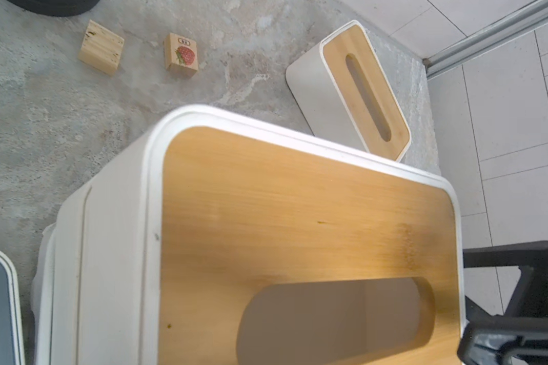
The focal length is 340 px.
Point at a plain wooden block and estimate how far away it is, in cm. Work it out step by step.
Location: (100, 55)
Edge pixels: (92, 66), (110, 31)
Apparent size = √((110 - 92)² + (66 - 31)²) = 39 px
Physical size ≈ 3.2 cm
Distance = focal length × physical size / apparent size = 340 × 3.2 / 39 = 27.9 cm
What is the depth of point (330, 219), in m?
0.120
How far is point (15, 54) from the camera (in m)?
0.257
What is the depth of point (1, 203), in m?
0.238
